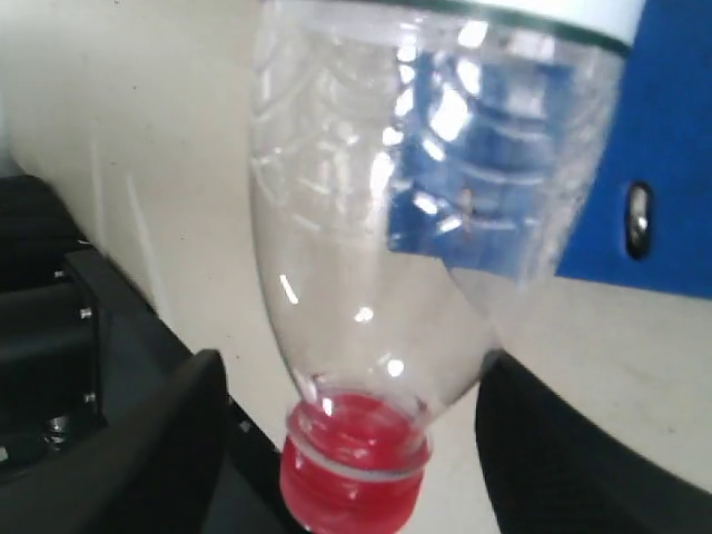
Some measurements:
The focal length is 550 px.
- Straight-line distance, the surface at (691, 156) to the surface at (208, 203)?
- 24 cm
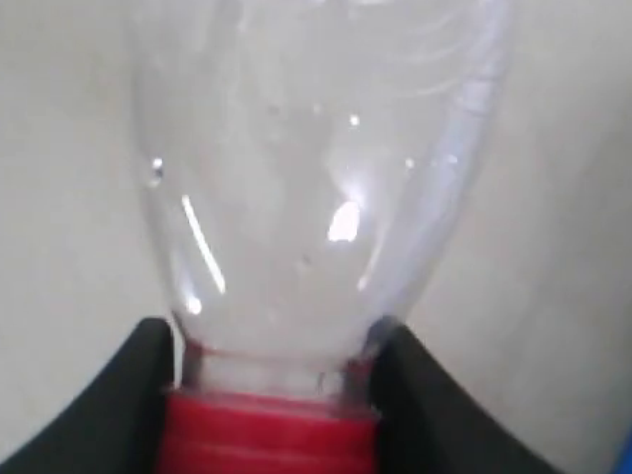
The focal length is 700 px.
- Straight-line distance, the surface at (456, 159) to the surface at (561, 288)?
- 3 cm
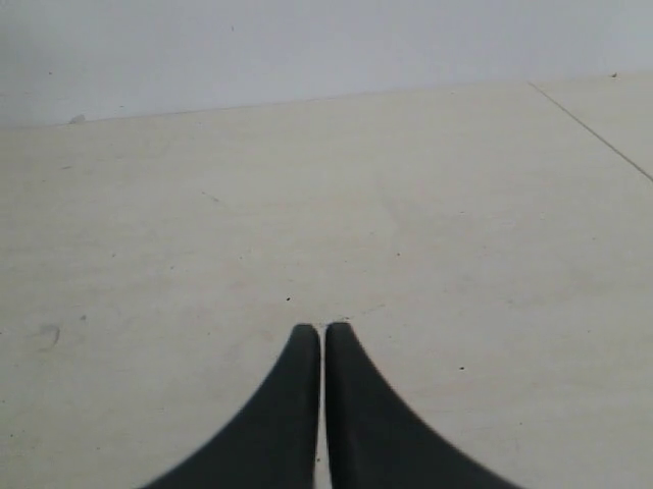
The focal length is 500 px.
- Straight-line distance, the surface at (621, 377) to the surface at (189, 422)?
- 26 cm
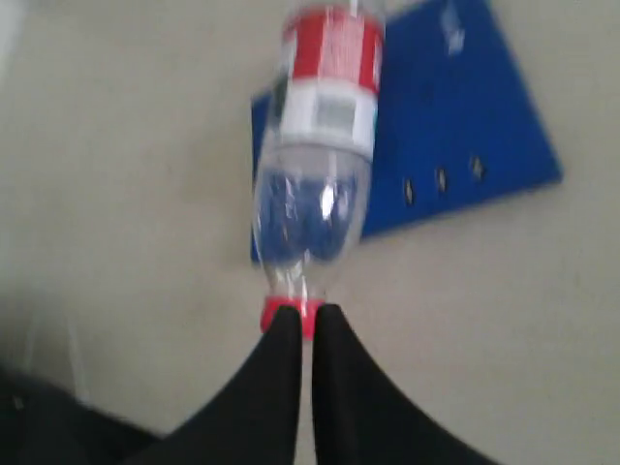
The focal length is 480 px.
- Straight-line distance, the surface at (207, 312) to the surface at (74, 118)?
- 38 cm
